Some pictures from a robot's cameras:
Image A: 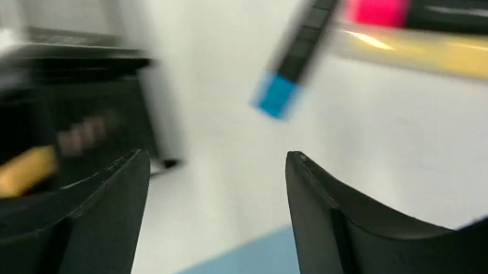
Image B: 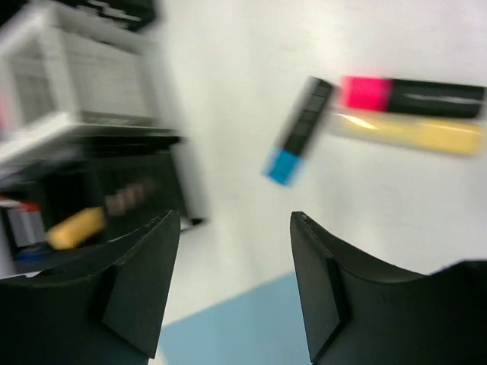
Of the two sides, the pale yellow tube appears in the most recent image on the right.
